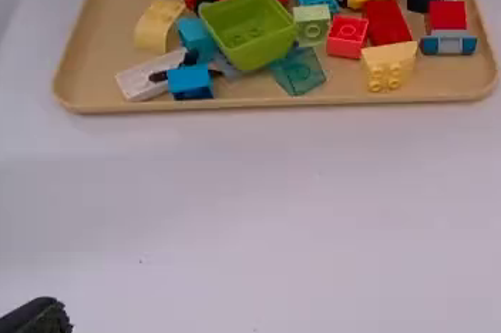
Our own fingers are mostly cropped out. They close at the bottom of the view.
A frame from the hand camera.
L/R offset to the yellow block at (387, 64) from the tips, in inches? 1.6 inches to the right
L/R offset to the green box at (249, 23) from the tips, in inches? 3.1 inches to the left
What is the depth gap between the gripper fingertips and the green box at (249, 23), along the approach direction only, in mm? around 412 millimetres
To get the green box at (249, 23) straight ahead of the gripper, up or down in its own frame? down
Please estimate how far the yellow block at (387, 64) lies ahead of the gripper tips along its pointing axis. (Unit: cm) around 36.1 centimetres
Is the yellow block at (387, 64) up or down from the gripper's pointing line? down
